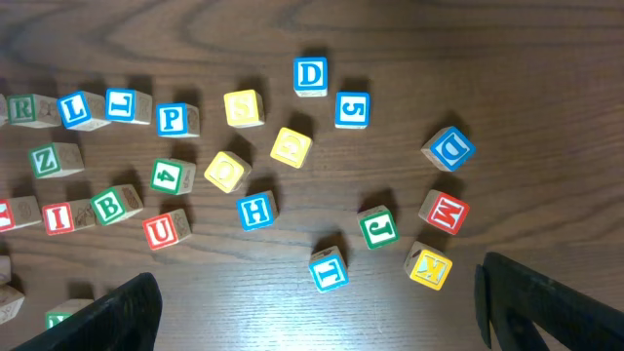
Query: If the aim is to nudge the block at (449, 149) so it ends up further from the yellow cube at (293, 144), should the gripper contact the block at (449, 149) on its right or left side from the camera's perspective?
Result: Left
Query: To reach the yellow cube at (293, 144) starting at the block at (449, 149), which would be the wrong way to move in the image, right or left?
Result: Right
